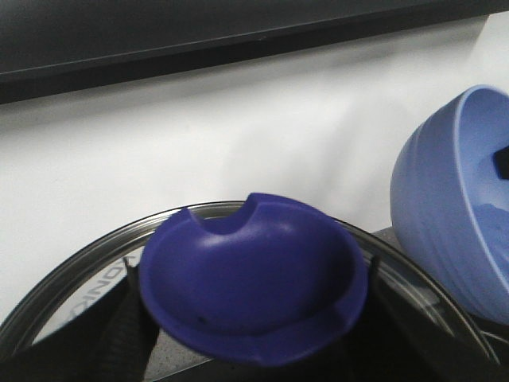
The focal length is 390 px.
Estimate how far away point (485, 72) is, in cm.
49.8
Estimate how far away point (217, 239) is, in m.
0.12
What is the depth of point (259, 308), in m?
0.11
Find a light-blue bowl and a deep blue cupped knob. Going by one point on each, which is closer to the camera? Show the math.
Light-blue bowl: at (449, 190), depth ~ 22.6 cm
Deep blue cupped knob: at (258, 286), depth ~ 11.1 cm
Depths: 11.1 < 22.6
Answer: deep blue cupped knob
